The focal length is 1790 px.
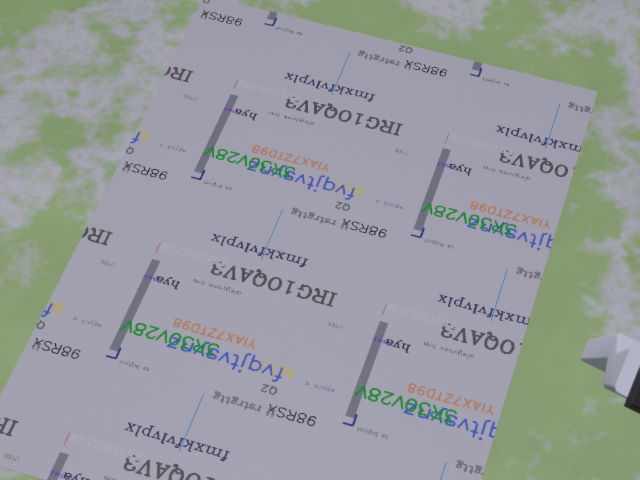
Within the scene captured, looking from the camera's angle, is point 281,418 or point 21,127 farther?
point 21,127

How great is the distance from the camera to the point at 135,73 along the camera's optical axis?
90.3cm

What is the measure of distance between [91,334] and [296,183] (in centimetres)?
12.9

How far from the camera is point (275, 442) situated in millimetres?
771

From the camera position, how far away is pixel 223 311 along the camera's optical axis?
32.00 inches

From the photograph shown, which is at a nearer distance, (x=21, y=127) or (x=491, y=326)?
(x=491, y=326)

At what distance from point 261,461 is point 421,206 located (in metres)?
0.160

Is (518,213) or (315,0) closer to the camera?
(518,213)

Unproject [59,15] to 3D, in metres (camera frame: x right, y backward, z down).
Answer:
(-0.135, -0.927, -0.116)

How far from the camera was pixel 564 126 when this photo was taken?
2.917ft

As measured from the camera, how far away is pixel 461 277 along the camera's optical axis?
0.829 metres

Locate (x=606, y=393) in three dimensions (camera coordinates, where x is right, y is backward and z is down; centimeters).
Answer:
(12.7, -79.2, 6.8)

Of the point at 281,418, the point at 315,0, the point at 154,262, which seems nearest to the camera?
the point at 281,418

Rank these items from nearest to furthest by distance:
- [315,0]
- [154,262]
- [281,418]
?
[281,418], [154,262], [315,0]

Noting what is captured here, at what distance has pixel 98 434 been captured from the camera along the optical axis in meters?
0.770

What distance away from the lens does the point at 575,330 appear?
0.812 meters

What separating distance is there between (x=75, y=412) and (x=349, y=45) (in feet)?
0.839

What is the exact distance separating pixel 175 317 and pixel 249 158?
0.101 m

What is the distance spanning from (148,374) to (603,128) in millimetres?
264

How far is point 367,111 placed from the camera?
2.925ft

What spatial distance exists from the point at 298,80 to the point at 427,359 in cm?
17.9

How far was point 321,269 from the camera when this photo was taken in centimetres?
82.9

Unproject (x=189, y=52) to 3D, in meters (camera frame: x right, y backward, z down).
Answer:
(-0.067, -0.913, -0.096)
